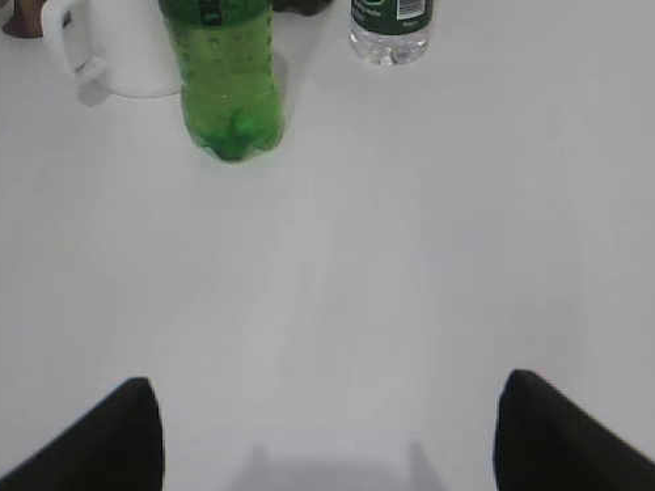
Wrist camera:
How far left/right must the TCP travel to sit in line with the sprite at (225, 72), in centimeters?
4.8 left
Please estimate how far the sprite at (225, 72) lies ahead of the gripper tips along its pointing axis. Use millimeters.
237
